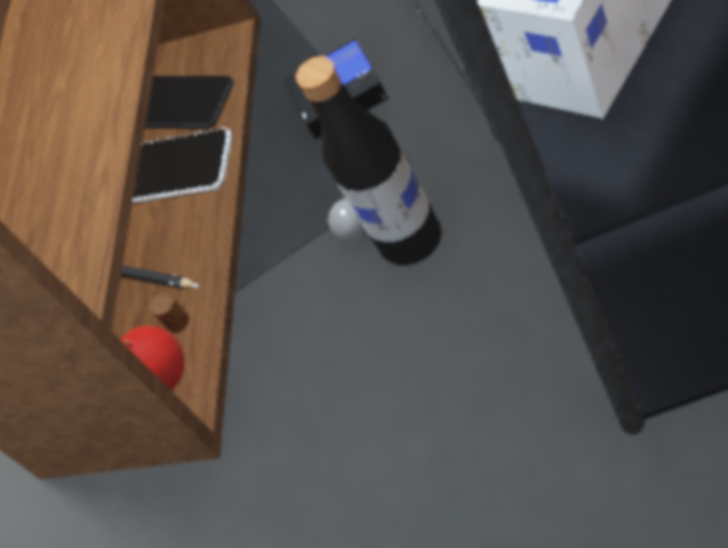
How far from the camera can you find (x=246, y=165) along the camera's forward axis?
119.7 cm

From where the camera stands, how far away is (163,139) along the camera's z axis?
122.5 cm

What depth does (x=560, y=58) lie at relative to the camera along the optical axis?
0.731m

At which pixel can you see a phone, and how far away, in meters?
(183,165), 1.194 meters

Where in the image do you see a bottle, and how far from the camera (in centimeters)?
(369, 169), 95.5 centimeters

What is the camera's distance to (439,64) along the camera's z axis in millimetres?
1182

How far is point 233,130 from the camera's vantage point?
3.964 ft

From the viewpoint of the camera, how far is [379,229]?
40.20 inches

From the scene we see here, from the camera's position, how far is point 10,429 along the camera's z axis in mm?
989

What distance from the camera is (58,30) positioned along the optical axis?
1.079 m
